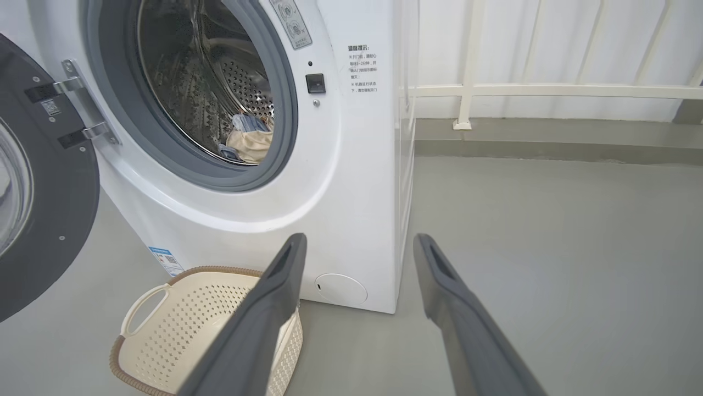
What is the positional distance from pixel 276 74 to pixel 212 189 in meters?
0.250

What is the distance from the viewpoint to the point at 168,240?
55.9 cm

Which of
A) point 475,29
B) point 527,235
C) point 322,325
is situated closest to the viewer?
point 322,325

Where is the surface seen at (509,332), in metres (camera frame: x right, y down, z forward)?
(0.288, 0.242, 0.476)

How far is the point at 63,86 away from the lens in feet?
1.199

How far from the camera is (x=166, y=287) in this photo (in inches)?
19.41

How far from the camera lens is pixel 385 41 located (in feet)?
0.819

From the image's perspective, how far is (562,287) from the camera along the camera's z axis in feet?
1.771

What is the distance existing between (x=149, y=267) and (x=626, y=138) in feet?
5.248

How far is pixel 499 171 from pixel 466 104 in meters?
0.295

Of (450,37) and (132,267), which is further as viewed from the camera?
(450,37)

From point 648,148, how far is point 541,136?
336 millimetres

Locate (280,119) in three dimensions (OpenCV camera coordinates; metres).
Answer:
(-0.088, -0.098, 0.341)

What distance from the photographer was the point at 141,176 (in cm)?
47.7

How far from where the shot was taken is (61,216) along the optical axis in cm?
39.1

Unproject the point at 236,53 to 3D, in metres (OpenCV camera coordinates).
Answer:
(-0.261, -0.334, 0.618)

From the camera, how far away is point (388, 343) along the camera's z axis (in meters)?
0.487

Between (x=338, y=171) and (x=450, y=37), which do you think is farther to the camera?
(x=450, y=37)

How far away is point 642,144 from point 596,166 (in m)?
0.164

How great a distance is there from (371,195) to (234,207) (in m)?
0.256

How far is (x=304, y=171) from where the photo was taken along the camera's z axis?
384 millimetres

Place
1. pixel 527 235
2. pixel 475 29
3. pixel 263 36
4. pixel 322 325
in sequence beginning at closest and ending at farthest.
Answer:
1. pixel 263 36
2. pixel 322 325
3. pixel 527 235
4. pixel 475 29

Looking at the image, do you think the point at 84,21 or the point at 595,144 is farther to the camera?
the point at 595,144
